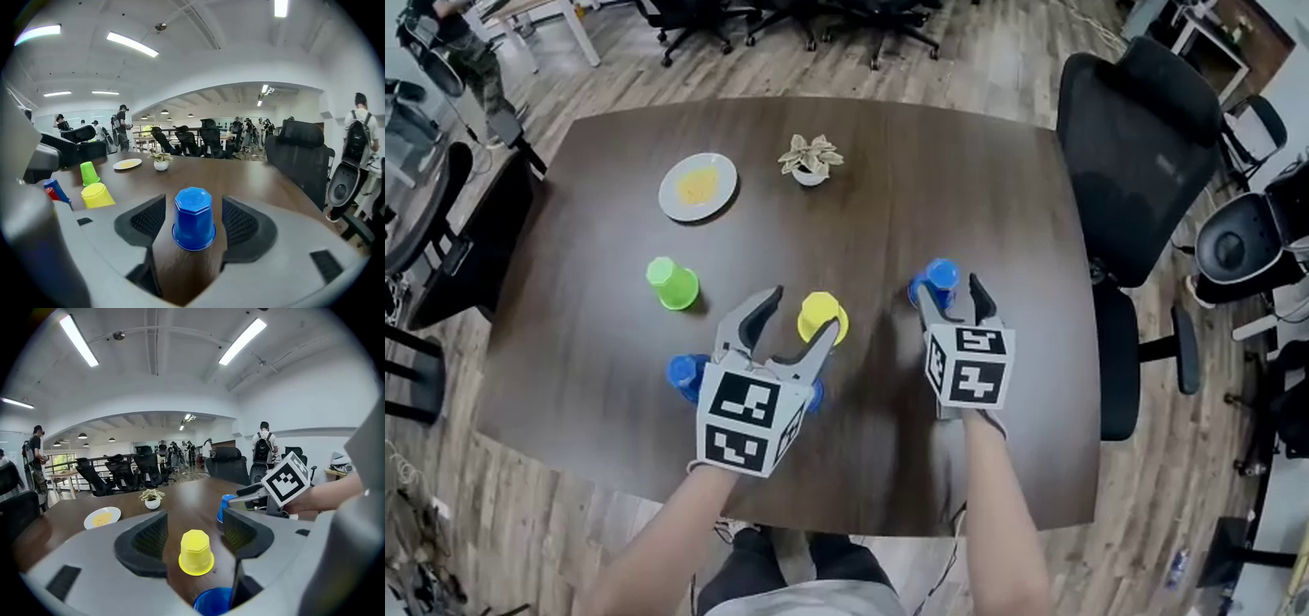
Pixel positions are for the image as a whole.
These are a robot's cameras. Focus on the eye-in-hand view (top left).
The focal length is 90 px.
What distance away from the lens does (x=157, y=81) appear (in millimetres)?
3079

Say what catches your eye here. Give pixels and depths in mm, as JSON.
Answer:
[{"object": "blue cup", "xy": [194, 207], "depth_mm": 95}]

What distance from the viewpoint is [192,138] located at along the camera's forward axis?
1729 mm

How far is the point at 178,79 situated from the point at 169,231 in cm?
360.5

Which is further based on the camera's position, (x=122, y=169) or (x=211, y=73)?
(x=211, y=73)

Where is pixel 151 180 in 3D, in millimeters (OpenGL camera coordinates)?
(-145, -100, -296)

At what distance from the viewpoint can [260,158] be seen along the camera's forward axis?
9.088 ft

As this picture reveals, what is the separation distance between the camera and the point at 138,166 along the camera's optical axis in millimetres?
415

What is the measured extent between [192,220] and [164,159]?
0.968ft

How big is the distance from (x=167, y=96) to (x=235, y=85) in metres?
2.338

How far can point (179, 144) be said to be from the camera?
2.354 meters

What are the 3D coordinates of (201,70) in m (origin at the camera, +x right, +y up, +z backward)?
(0.251, 2.335, -2.118)

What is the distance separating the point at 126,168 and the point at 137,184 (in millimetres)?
172

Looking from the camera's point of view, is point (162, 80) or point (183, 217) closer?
point (183, 217)

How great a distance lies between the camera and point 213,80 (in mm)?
2036

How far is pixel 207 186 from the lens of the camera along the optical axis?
0.262 meters

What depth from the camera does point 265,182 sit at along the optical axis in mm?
258

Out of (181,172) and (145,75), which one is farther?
(145,75)
